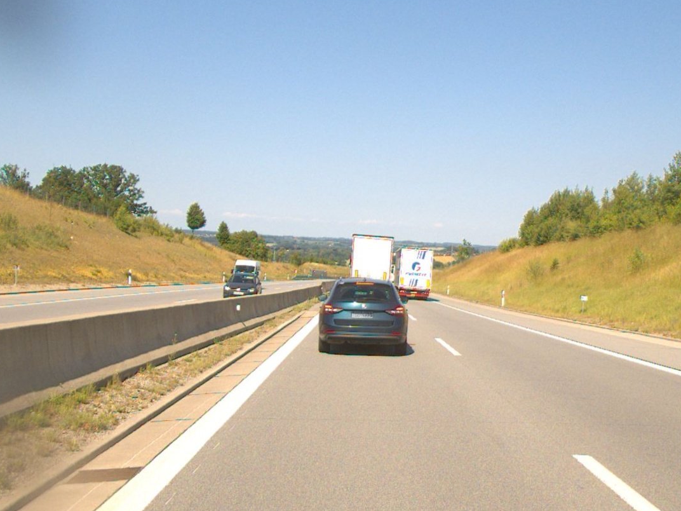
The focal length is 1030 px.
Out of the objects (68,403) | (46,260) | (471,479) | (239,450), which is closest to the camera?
(471,479)

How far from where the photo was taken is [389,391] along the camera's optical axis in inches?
547

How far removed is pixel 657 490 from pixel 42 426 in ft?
18.2

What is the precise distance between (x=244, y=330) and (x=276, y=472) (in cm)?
1825

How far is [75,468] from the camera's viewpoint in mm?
8288

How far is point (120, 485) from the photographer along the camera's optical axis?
7.64 meters

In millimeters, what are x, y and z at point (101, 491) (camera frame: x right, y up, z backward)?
(-1736, -1636, -7508)

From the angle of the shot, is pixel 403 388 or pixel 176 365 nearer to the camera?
pixel 403 388

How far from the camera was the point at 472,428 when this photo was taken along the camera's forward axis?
10.5 metres

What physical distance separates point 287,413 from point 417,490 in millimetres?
4354

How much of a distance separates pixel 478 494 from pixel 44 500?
3074mm

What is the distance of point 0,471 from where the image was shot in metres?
7.53

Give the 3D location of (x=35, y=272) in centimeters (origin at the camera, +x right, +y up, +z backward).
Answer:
(-1782, -97, -6089)

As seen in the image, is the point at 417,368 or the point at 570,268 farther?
the point at 570,268

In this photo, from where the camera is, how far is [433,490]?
7.44 meters

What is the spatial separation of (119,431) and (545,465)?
4.22 m

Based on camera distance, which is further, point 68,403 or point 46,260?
point 46,260

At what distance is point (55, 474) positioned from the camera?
792 centimetres

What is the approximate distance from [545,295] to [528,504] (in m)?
62.2

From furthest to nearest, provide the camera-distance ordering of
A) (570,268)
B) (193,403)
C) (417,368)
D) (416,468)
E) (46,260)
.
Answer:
(570,268) → (46,260) → (417,368) → (193,403) → (416,468)

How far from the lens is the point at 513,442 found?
977cm

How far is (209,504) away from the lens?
22.6ft

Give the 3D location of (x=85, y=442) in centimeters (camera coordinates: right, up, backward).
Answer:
(-229, -161, -932)
